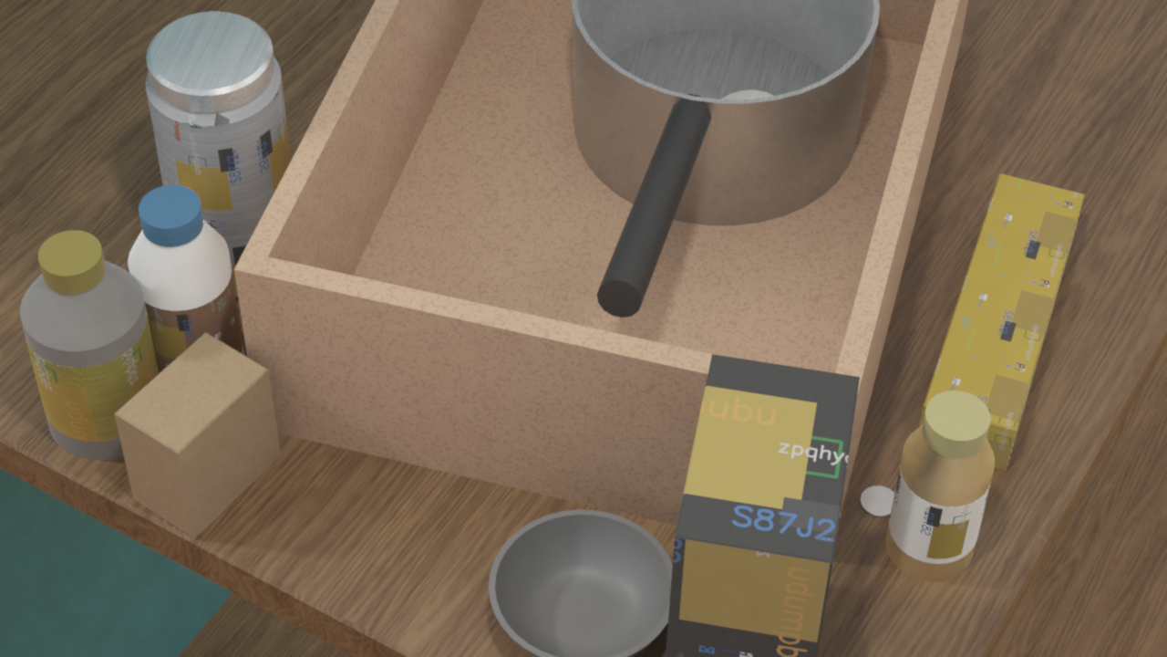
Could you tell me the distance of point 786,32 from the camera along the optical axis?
1344mm

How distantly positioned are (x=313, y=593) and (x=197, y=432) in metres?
0.10

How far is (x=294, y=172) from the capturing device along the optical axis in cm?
111.3

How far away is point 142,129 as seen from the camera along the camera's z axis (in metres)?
1.30

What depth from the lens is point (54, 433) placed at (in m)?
1.15

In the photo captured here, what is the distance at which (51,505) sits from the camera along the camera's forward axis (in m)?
1.72

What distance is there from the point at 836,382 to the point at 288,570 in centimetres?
30.0

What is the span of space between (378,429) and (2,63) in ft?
1.26

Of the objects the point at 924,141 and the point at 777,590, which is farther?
the point at 924,141

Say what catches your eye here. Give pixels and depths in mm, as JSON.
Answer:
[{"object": "coin", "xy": [877, 501], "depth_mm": 1131}, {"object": "box", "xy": [1007, 303], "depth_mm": 1178}]

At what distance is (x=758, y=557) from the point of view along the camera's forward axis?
0.92m

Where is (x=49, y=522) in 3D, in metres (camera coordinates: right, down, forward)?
(-0.410, 0.149, 1.725)

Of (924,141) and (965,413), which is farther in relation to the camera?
(924,141)

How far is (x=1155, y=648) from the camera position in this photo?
203.8cm

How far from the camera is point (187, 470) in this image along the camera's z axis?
1.07 metres

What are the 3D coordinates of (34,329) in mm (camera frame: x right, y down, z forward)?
(-265, 1, 1085)

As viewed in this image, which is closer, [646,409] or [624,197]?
[646,409]

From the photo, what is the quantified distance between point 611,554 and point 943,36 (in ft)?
1.08
